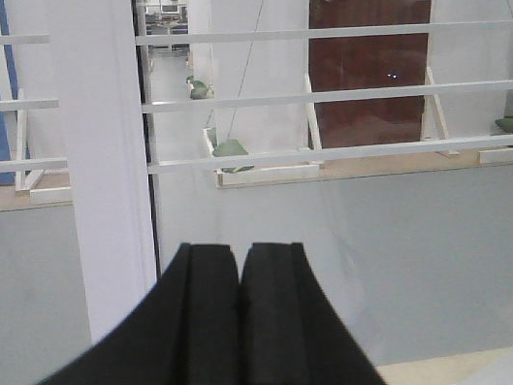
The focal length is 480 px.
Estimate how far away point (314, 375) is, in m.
0.07
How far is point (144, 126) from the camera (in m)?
0.51
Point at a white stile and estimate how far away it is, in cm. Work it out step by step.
Position in the image: (104, 136)
Edges: (65, 142), (143, 130)
Size in the image = √((143 − 65)² + (142 − 130)²) = 79 px
True size ≈ 7.8 cm
Depth = focal length × true size / size in the image = 480 × 7.8 / 79 = 47.4 cm
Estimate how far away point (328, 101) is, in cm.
51.4
